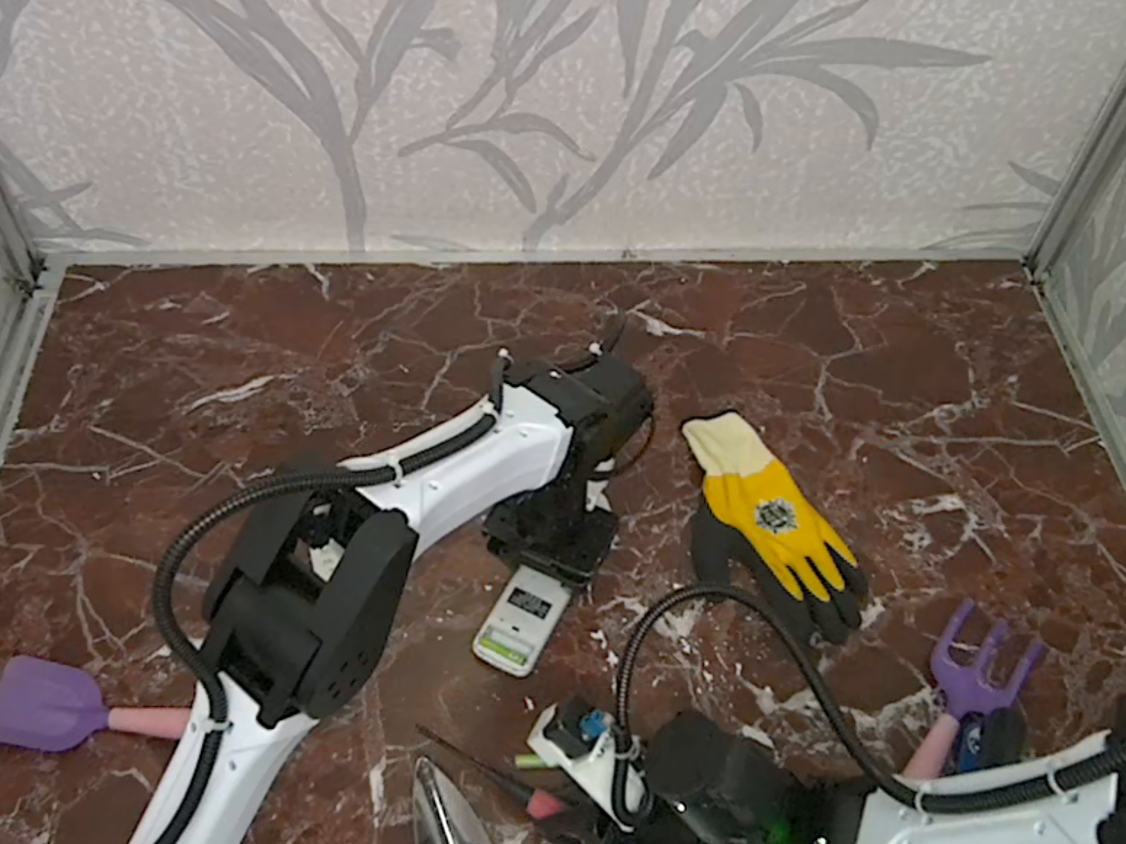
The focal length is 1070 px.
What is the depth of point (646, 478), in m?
1.063
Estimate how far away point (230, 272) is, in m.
1.251
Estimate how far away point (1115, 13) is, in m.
1.051
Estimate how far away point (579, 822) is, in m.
0.758
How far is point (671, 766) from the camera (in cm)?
67.4
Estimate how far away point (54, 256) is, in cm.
128.1
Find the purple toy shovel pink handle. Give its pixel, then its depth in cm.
(34, 703), 89.5 cm
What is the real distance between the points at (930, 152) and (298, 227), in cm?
72.3
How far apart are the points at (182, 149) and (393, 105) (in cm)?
24.3
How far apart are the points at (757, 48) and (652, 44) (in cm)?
10.7
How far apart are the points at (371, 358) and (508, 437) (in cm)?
48.4
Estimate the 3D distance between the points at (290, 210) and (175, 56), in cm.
22.7
